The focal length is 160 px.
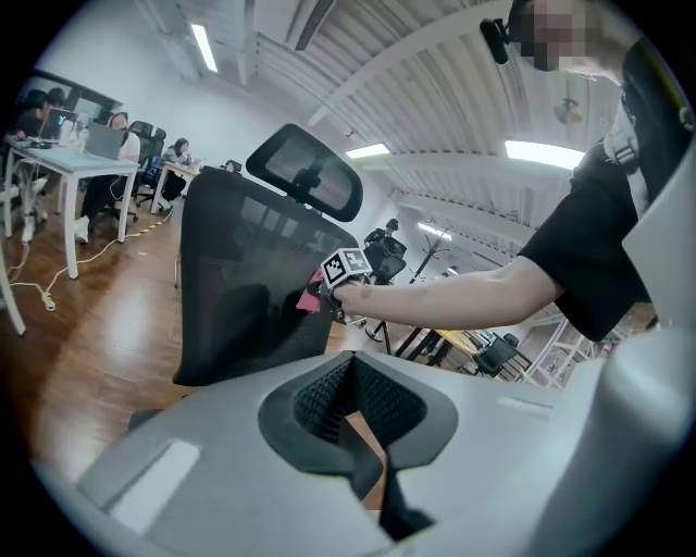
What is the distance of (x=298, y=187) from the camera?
39.6cm

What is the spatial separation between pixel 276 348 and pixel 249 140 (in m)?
3.912

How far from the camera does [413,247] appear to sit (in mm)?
4788

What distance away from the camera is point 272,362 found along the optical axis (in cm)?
41.1

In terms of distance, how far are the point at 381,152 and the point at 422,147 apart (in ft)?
2.671

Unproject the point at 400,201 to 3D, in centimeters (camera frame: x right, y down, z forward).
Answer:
(150.9, -218.5, 459.7)

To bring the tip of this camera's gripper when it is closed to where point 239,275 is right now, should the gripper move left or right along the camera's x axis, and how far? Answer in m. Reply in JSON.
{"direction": "left", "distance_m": 0.258}

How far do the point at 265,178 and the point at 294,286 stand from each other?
0.284 metres

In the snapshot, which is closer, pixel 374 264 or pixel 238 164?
pixel 374 264

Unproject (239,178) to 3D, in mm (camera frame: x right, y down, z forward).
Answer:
(-242, -210, 291)

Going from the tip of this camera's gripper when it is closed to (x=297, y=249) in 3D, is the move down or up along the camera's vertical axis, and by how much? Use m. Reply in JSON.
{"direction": "up", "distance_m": 0.120}

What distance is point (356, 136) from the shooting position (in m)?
2.394

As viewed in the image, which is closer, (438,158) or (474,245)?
(438,158)

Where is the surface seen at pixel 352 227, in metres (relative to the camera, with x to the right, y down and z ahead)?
(0.067, -1.267, 4.374)

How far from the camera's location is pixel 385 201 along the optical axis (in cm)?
445.7

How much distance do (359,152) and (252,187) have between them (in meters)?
2.981

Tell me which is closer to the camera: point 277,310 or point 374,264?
point 277,310

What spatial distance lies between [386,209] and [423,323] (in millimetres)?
4809

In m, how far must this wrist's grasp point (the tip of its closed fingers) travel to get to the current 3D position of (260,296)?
0.345

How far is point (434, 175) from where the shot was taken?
9.381 ft

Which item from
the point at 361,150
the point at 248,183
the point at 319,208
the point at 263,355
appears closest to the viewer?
the point at 248,183

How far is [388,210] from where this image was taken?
4566mm

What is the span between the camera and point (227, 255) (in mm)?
307

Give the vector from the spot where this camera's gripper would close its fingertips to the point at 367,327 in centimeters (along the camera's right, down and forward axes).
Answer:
(22.1, 68.7, 208.9)

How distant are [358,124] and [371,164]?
107.4 cm

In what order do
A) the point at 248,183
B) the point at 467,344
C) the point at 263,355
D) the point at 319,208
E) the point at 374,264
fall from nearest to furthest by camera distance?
the point at 248,183, the point at 263,355, the point at 319,208, the point at 467,344, the point at 374,264

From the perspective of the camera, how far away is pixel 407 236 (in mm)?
4727
